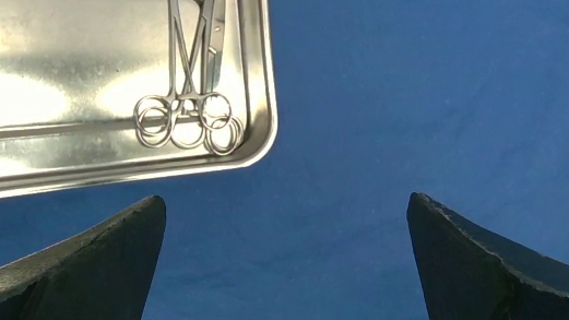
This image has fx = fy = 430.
how far r the fingers from the cloth at 442,34
(A) 78.6 cm (B) 31.4 cm (C) 49.7 cm
Answer: (B)
how far r the fingers from the tray at 61,20
(A) 22.2 cm (B) 48.2 cm
Answer: (A)
